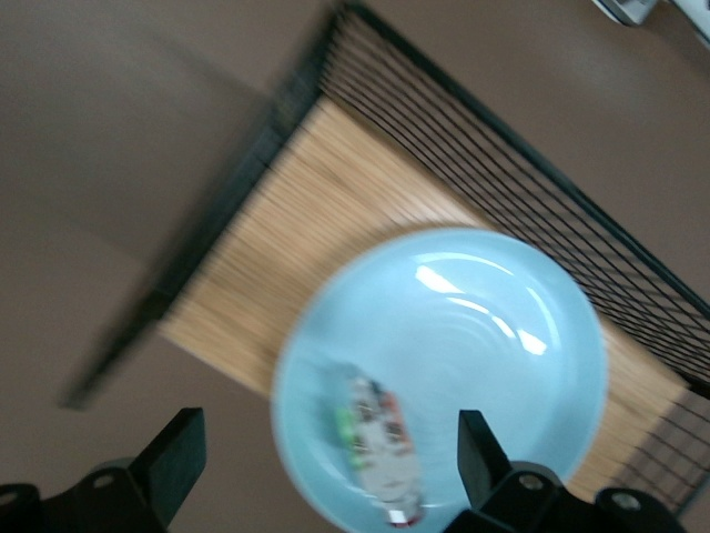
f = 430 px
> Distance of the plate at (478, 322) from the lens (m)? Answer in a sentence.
From the viewpoint of this photo, the plate at (478, 322) is 0.239 meters away.
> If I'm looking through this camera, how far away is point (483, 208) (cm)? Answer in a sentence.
The camera is separated from point (483, 208) by 23.5 centimeters.
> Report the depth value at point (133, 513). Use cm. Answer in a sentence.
From the viewpoint of this photo, point (133, 513) is 8.6 centimeters away.
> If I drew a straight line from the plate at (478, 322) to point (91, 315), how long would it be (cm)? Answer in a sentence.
As the crow flies, the plate at (478, 322) to point (91, 315) is 32.4 centimeters.
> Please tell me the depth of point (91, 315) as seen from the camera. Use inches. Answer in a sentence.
Point (91, 315) lies at roughly 14.5 inches from the camera.
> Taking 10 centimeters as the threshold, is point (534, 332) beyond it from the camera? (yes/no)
yes
